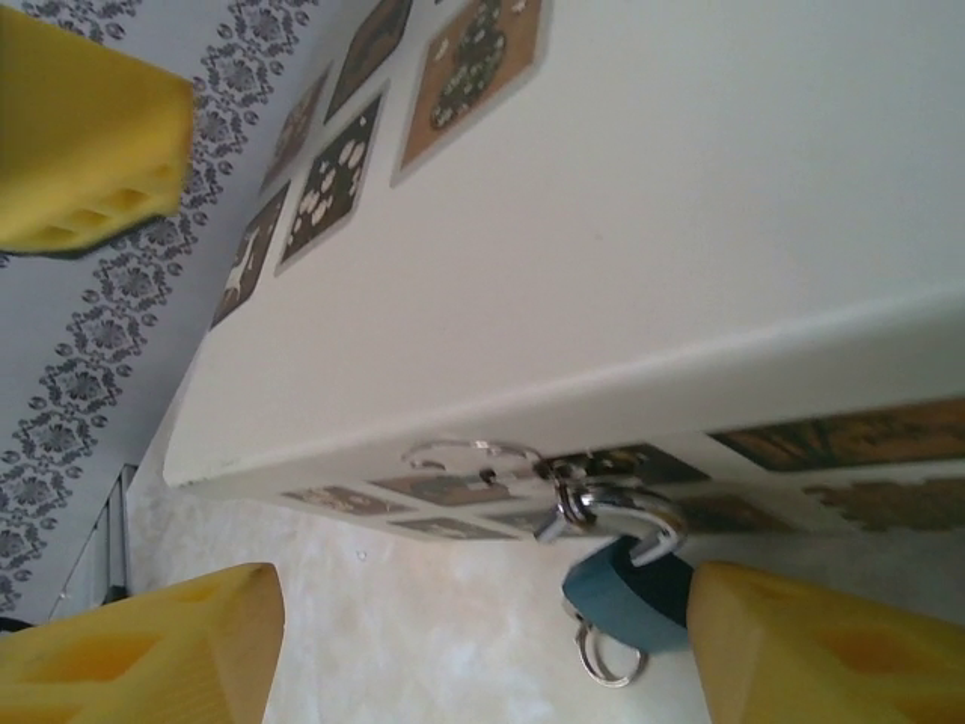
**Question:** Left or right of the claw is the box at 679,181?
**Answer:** Right

